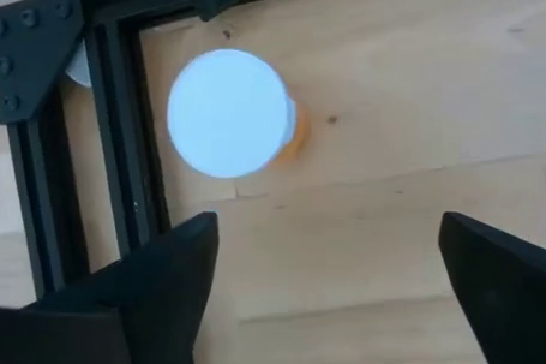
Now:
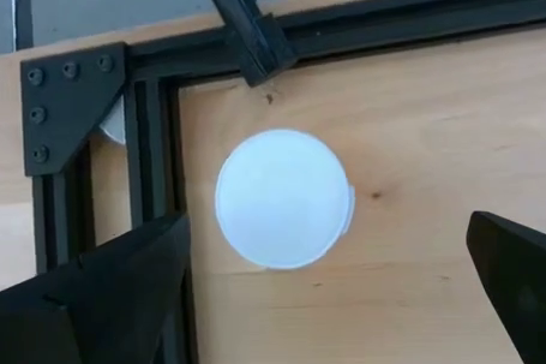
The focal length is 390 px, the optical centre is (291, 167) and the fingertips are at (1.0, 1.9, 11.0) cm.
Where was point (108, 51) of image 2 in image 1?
out of view
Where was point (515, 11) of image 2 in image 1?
out of view
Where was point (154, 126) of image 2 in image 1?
[117, 69]
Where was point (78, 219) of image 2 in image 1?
[55, 163]
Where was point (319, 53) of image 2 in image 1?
out of view
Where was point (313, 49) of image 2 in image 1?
out of view
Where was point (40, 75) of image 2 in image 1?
[0, 24]
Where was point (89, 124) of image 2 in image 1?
[54, 70]
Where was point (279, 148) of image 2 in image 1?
[220, 68]
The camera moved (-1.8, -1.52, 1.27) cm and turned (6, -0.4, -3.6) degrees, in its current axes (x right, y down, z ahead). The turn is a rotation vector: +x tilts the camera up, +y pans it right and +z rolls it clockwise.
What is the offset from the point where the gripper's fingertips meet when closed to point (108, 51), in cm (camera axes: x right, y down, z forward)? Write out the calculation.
Same point in image 1: out of view, so can't triangulate
Depth by eye ≈ 19.1 cm
Right of the camera = (x - centre x) * depth / focal length = (108 - 291) * 19.1 / 390 = -9.0 cm
Down from the camera = (y - centre y) * depth / focal length = (51 - 167) * 19.1 / 390 = -5.7 cm
From the fingertips = (right, down, depth) - fingertips = (-9.0, -5.7, 19.1) - (1.0, 1.9, 11.0) = (-10.0, -7.6, 8.1) cm
Would the fingertips close on that exact spot? no
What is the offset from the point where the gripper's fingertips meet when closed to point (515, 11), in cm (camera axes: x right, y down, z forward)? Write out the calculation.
Same point in image 1: out of view, so can't triangulate
Depth by eye ≈ 16.6 cm
Right of the camera ≈ 9.7 cm
Down from the camera ≈ -6.7 cm
From the fingertips = (right, down, depth) - fingertips = (9.7, -6.7, 16.6) - (1.0, 1.9, 11.0) = (8.7, -8.6, 5.6) cm
Would the fingertips close on that exact spot? no
